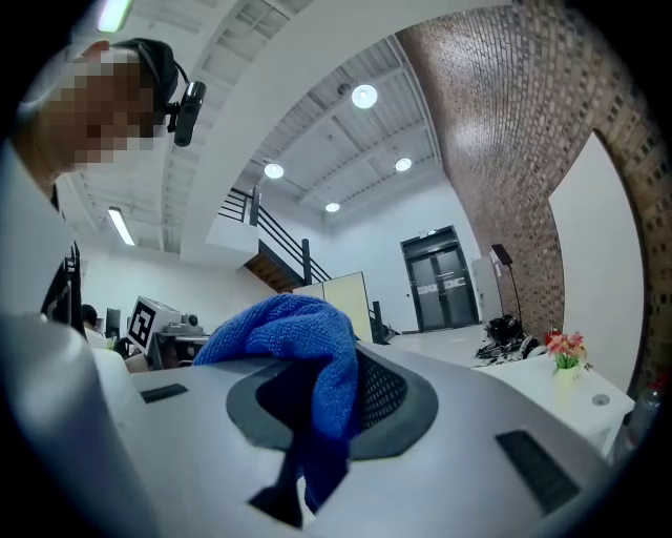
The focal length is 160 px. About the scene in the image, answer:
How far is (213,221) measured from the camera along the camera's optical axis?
6.435 ft

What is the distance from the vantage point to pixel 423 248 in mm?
5344

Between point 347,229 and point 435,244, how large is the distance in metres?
3.875

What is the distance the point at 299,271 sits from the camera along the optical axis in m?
5.397

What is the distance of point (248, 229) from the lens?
325.7 cm

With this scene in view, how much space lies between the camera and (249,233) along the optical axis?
325.3cm

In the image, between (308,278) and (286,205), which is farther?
(286,205)

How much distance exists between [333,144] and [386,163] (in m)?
2.267

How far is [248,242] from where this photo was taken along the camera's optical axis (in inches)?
126.04

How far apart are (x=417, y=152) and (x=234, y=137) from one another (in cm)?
647.4

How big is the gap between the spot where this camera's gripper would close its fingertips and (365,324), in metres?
2.848

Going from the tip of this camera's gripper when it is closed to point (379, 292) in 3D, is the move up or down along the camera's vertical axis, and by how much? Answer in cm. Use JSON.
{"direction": "down", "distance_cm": 96.9}

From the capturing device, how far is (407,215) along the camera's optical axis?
18.739 ft

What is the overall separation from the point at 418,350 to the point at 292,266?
4.499 metres

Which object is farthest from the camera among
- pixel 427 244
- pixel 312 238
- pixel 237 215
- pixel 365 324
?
pixel 312 238

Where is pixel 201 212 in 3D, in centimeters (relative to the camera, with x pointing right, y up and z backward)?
(-183.3, 73.6, -172.6)

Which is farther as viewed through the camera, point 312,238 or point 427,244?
point 312,238

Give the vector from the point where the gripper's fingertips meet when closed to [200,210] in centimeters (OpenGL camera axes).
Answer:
(-181.3, 80.6, -158.2)

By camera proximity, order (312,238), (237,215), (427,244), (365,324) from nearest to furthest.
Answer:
(365,324)
(237,215)
(427,244)
(312,238)

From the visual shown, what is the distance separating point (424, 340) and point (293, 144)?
7.093 meters

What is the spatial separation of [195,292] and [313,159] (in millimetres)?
5569

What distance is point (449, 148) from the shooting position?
316.3 cm

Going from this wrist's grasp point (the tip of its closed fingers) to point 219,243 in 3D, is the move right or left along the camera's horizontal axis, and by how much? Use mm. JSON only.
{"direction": "left", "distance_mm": 2253}

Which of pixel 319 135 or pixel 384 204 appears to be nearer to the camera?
pixel 319 135

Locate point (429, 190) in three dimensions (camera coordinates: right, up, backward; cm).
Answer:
(361.4, 291.0, -522.4)

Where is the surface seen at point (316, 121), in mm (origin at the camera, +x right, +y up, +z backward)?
(-543, 4173, -3604)

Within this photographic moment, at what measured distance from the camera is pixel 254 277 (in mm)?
4550
